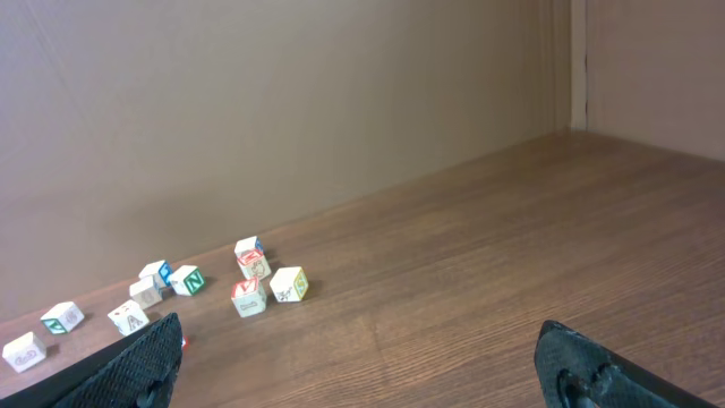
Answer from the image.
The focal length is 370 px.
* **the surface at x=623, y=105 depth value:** 23.2 in.
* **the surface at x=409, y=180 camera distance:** 26.0 in.
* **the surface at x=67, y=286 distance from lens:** 23.5 in.
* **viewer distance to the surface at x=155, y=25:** 19.3 in.
